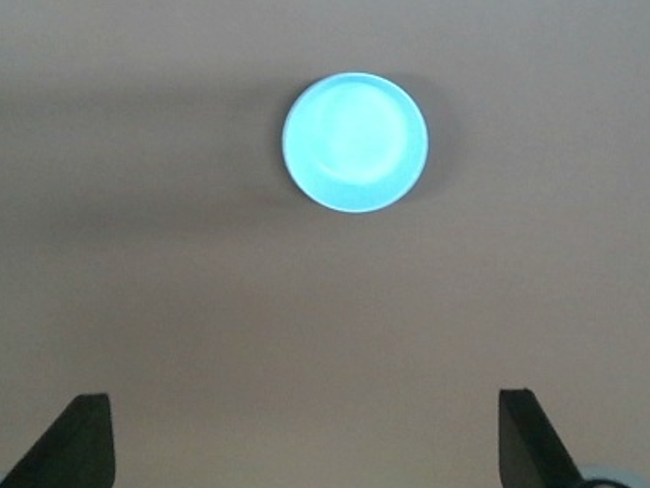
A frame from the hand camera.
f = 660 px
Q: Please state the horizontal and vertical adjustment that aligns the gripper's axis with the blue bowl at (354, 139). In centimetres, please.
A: Approximately 1.9 cm right and 3.1 cm up.
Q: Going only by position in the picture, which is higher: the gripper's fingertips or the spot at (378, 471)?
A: In the picture, the gripper's fingertips appear higher than the spot at (378, 471).
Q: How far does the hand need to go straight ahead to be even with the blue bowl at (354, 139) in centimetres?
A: About 43.1 cm, forward only.
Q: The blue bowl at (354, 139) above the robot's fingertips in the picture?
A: Yes.
